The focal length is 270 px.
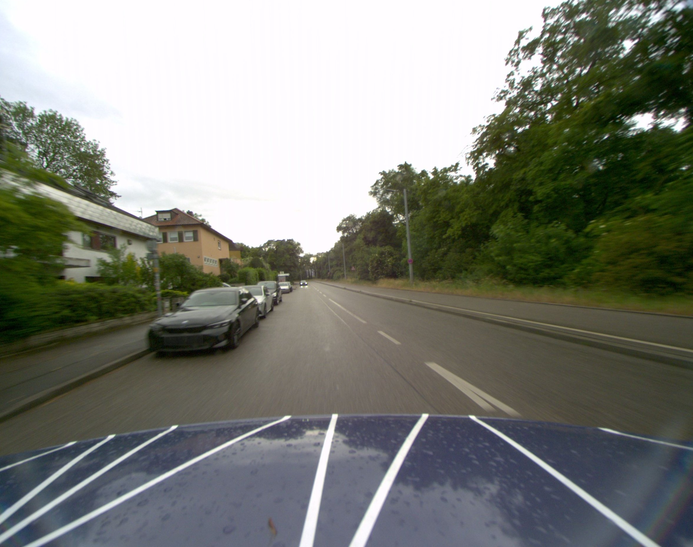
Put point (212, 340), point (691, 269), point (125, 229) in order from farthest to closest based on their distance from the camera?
point (125, 229)
point (691, 269)
point (212, 340)

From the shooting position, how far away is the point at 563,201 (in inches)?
686

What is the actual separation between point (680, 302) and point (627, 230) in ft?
12.5

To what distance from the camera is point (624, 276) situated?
934 cm

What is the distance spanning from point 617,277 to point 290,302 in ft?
56.3

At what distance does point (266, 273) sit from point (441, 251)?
30.4 metres

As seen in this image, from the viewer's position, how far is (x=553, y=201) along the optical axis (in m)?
14.8

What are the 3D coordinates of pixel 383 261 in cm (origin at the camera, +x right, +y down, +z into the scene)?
(498, -164, 3648)

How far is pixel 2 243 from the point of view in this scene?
21.8 ft

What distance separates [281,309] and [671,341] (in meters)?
13.9

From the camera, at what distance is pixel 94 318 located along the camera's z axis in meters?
8.10

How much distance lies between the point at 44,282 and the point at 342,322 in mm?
10752

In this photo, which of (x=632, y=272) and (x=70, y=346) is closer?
(x=70, y=346)

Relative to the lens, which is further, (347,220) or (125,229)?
(347,220)

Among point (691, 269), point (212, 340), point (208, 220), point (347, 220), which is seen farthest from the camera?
point (347, 220)

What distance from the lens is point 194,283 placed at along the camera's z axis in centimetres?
1700

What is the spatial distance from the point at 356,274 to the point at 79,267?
1823 inches

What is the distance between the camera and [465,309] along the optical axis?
10872 mm

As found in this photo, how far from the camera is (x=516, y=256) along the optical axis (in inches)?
538

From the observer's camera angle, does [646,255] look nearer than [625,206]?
Yes

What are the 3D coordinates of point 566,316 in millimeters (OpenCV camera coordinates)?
(6470, 1271, 8131)

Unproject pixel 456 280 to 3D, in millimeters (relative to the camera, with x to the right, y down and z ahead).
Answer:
(8053, 558, 20019)

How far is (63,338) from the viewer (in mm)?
6931
